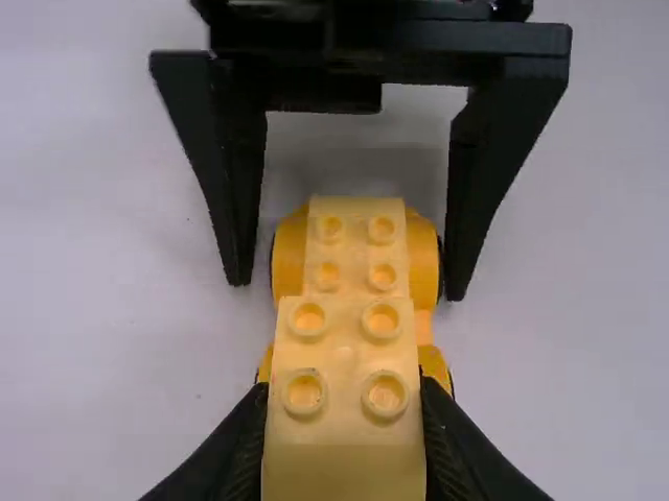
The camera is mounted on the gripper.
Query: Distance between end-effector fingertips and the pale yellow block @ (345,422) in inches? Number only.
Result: 0.5
